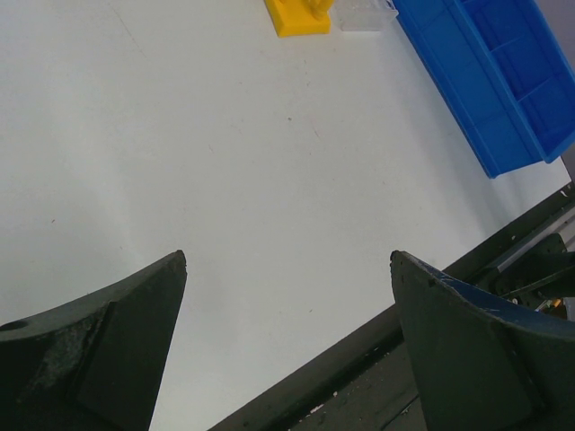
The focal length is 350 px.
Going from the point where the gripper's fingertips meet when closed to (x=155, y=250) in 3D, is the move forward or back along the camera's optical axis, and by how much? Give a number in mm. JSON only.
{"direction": "forward", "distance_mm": 163}

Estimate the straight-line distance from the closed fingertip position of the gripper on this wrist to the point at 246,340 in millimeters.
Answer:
208

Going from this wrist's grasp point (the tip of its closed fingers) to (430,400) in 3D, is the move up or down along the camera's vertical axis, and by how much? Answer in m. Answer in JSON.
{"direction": "down", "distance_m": 0.037}

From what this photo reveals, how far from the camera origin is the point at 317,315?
36.6 cm

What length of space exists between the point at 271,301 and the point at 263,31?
0.31m

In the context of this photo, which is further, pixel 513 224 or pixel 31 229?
pixel 513 224

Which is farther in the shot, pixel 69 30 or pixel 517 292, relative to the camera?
pixel 517 292

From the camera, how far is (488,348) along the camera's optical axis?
0.07 m

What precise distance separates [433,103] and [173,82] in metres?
0.38

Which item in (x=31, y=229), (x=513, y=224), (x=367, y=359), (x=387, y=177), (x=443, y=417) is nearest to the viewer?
(x=443, y=417)

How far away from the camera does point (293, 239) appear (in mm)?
373

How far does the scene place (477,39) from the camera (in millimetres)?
458

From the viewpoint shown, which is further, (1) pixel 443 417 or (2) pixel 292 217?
(2) pixel 292 217

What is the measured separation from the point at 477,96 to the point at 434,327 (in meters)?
0.50

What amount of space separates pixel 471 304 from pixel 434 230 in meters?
0.41

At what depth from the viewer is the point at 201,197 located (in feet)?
1.12

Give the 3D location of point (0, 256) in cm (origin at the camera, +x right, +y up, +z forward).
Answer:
(-22.0, -2.9, 26.3)

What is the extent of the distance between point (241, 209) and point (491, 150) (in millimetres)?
395

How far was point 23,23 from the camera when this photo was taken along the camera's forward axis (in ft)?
1.00

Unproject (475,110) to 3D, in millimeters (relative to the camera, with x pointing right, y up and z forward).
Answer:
(269, 156, 506)

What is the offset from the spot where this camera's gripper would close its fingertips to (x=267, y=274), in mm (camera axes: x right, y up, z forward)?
(-21, -38, 203)

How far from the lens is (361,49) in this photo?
0.48 metres

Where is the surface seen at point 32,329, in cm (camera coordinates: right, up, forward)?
(-5.4, -2.3, 7.2)

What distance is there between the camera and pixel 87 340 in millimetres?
80

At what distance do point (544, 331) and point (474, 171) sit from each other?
20.95 inches

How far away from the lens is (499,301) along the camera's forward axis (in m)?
0.09

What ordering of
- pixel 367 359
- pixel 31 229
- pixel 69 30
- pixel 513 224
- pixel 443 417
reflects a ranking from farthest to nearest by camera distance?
pixel 513 224 > pixel 367 359 > pixel 69 30 > pixel 31 229 > pixel 443 417
